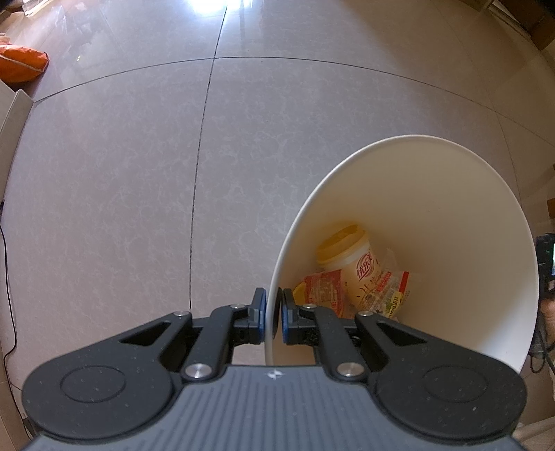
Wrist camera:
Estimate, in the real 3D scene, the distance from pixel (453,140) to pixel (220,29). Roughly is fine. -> roughly 56 centimetres
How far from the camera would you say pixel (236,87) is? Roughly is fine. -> roughly 41 centimetres
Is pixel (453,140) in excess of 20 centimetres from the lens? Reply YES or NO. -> YES
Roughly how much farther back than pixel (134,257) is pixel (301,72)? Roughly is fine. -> roughly 6 centimetres
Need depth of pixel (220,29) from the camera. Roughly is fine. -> roughly 44 centimetres
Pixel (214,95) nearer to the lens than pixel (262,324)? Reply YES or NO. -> NO
